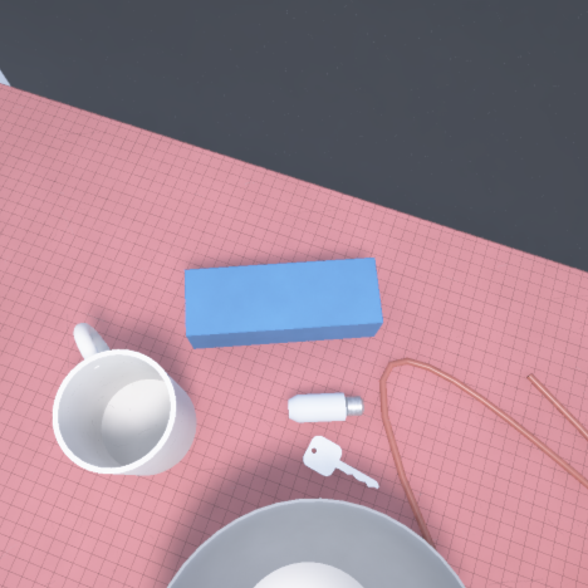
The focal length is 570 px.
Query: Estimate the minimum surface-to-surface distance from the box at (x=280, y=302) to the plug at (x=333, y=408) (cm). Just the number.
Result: 4.2
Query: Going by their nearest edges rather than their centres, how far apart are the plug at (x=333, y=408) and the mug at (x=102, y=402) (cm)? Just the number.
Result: 6.8
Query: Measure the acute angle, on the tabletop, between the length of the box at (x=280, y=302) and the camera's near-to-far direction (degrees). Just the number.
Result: 80
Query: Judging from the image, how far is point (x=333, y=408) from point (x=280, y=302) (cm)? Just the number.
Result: 8.5
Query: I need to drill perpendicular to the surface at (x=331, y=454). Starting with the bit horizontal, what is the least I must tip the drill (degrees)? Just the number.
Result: 90
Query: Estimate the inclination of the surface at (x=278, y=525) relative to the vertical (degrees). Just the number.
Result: 32
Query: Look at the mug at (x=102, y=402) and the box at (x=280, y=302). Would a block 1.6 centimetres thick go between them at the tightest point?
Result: Yes
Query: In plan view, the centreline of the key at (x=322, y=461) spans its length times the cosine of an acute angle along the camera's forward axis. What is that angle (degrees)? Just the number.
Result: 66
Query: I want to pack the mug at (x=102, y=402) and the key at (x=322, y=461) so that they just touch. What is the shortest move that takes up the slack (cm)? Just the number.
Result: 8.1
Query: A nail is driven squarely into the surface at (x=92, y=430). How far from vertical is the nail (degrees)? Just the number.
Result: 90
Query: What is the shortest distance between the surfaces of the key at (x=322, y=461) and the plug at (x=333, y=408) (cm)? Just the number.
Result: 1.0
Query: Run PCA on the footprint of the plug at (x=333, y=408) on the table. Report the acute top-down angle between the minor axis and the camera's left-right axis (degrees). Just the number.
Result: 82
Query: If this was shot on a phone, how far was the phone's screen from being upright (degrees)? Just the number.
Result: 72
